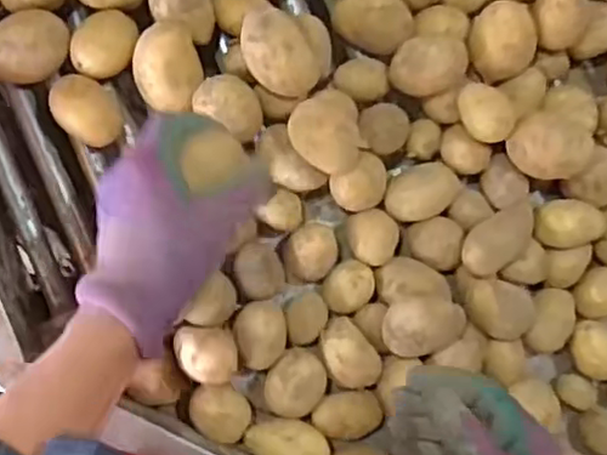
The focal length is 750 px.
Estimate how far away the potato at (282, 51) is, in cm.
51.2
